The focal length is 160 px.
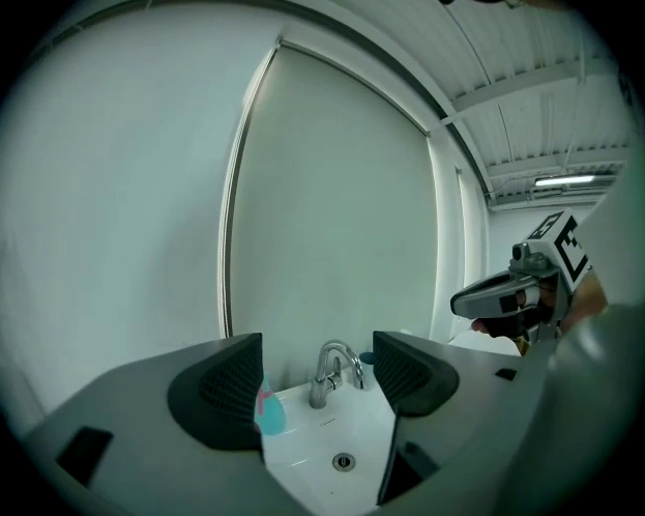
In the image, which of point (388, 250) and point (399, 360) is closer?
point (399, 360)

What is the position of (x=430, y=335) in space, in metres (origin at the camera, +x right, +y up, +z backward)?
(0.958, -0.692, -1.146)

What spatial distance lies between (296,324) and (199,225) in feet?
1.545

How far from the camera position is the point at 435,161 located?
1.178 m

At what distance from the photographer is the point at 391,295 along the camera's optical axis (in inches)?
32.99

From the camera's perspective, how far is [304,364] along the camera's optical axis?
58.9 cm

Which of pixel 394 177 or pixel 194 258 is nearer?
pixel 194 258

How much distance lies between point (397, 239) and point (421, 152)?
981mm

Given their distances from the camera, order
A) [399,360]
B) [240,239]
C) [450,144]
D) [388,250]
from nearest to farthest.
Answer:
[399,360] → [240,239] → [388,250] → [450,144]

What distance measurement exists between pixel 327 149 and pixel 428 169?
43.12 inches

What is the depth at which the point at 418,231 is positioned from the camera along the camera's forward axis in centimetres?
98.9

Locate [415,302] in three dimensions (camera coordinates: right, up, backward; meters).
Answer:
(0.653, -0.311, -0.979)

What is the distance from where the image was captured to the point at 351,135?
2.302 feet

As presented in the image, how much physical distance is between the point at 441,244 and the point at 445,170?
2.378ft

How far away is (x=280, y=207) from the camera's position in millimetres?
541

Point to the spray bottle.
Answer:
(268, 414)

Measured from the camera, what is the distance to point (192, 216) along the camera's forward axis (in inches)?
12.29

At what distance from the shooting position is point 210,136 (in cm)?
30.7
